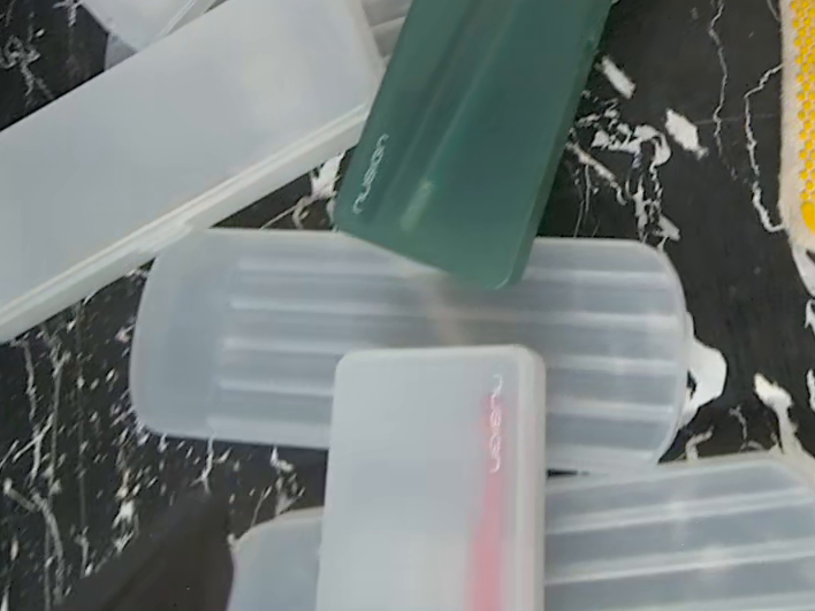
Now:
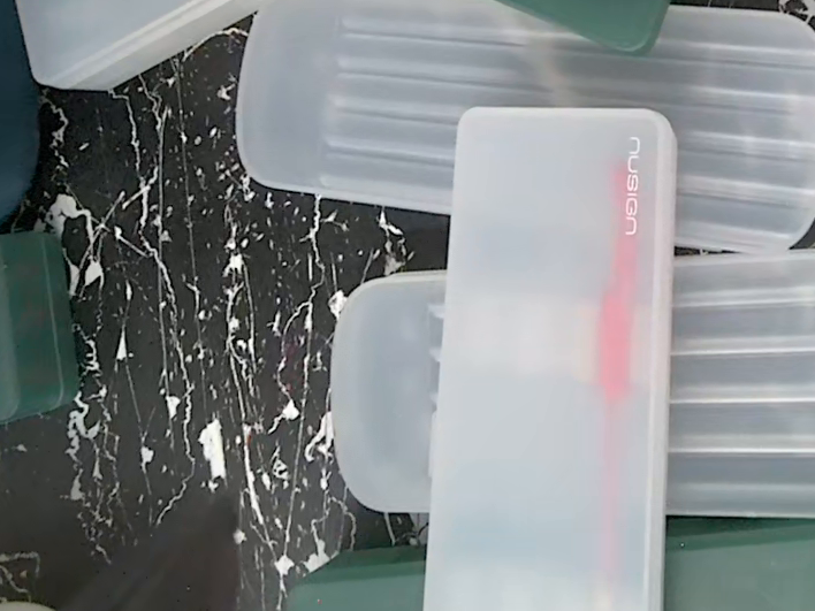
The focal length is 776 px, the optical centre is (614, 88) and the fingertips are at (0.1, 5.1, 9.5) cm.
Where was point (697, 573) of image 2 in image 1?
out of view
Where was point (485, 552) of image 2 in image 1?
out of view
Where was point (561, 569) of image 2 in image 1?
out of view
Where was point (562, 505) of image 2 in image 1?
out of view
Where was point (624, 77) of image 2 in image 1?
[501, 306]
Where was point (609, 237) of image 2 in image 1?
[477, 473]
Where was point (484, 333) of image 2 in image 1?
[360, 577]
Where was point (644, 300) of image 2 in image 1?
[511, 535]
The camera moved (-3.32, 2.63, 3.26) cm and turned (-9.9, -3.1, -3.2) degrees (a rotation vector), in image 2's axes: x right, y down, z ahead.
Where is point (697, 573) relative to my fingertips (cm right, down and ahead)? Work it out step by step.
In image 1: out of view, so can't triangulate
Depth ≈ 23.7 cm
Right of the camera ≈ 2.6 cm
Down from the camera ≈ 13.8 cm
From the fingertips = (right, down, depth) - fingertips = (2.6, 13.8, 23.7) - (0.1, 5.1, 9.5) = (2.5, 8.7, 14.2) cm
Is that point where the fingertips would close? no
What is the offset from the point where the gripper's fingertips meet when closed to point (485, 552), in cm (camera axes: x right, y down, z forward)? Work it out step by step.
In image 1: out of view, so can't triangulate
Depth ≈ 22.9 cm
Right of the camera ≈ -3.8 cm
Down from the camera ≈ 12.8 cm
From the fingertips = (right, down, depth) - fingertips = (-3.8, 12.8, 22.9) - (0.1, 5.1, 9.5) = (-3.9, 7.7, 13.4) cm
Is that point where the fingertips would close? no
